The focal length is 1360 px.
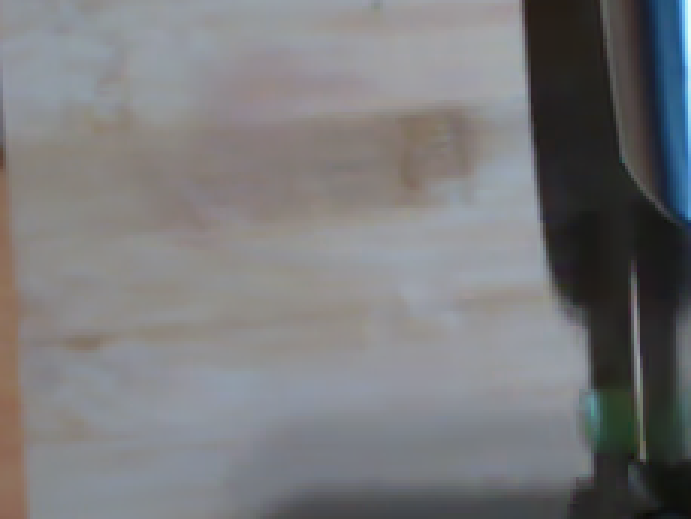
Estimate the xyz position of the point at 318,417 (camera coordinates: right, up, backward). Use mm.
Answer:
(-5, -30, -266)

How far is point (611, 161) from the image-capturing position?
26.3 cm

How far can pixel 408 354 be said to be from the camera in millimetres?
265

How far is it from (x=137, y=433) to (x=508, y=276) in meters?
0.077

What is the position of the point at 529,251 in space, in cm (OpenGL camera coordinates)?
(3.6, 0.1, -26.4)

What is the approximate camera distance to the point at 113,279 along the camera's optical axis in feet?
0.874

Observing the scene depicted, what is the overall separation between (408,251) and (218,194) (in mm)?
38

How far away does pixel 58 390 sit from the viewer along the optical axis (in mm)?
268

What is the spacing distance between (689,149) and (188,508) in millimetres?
137

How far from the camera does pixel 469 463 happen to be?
0.870 ft

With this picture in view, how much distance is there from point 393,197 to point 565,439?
0.058 meters

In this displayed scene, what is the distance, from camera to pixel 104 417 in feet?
0.877

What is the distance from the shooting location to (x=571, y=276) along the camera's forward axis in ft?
0.864

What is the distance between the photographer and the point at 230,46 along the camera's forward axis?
0.263 meters

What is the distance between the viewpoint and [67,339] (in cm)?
26.7

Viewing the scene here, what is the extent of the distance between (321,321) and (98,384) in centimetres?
4.4

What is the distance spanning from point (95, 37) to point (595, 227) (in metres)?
0.103

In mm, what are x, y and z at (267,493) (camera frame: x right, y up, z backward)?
(-15, -45, -267)
